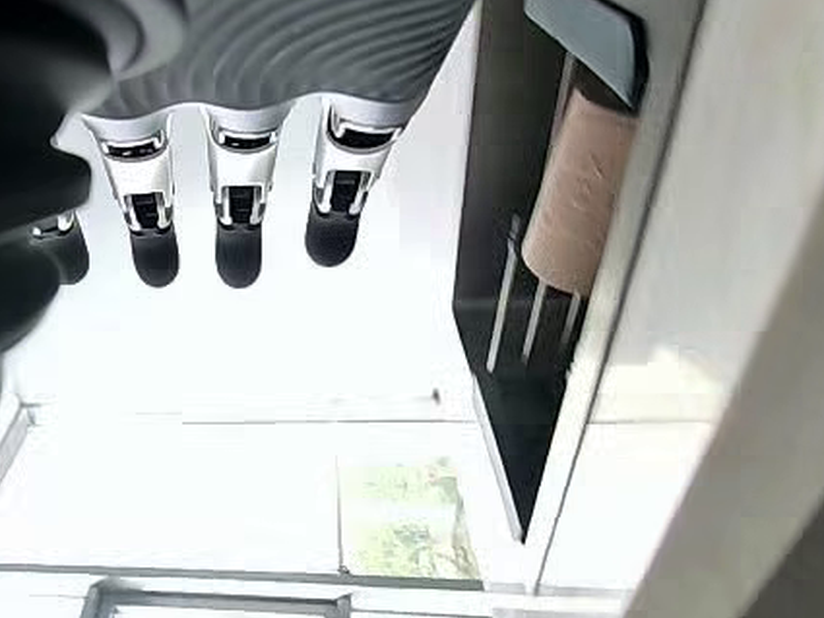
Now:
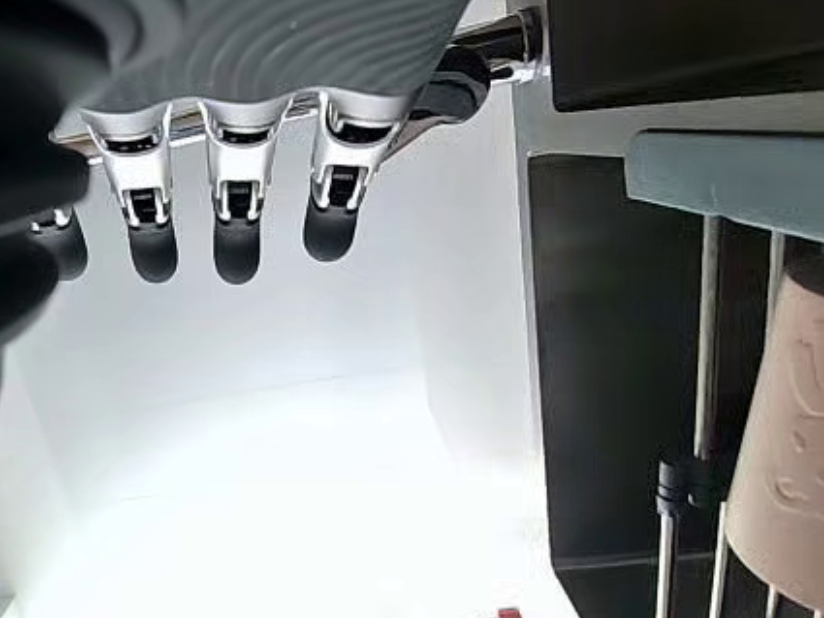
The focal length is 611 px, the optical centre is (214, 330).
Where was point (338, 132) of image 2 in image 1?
on the gripper
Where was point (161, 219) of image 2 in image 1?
on the gripper
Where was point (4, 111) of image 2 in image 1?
on the gripper
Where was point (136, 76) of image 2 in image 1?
on the gripper
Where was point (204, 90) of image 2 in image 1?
on the gripper
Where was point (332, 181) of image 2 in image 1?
on the gripper
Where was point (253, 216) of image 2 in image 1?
on the gripper
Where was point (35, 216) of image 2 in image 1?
on the gripper
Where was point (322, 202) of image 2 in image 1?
on the gripper
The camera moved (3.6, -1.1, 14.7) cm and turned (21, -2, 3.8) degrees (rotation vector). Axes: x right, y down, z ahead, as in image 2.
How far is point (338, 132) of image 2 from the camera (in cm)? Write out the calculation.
In image 1: it moves with the camera, so can't triangulate
Depth by eye ≈ 12.9 cm
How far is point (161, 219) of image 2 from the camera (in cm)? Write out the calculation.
In image 1: it moves with the camera, so can't triangulate
Depth by eye ≈ 17.5 cm
